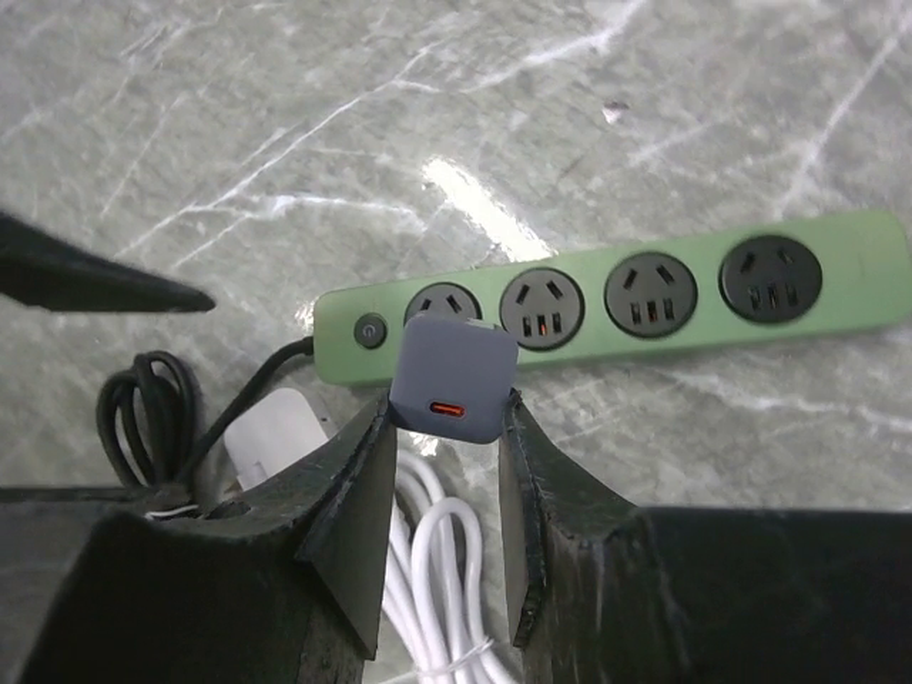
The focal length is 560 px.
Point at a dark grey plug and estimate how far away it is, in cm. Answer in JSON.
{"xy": [453, 376], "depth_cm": 13.4}
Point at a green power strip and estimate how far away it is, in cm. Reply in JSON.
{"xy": [859, 248], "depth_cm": 20.9}
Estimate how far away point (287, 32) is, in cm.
33.6
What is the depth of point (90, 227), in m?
0.361
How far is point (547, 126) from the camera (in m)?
0.281
